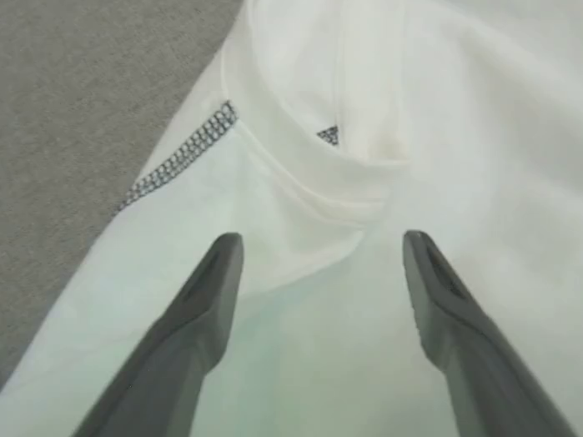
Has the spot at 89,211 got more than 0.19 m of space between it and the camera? No
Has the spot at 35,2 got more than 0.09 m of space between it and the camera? Yes
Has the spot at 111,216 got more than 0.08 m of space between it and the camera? Yes
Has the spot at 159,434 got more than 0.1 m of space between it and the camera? No
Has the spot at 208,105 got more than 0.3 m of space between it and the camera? No
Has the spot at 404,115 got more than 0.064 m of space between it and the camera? Yes
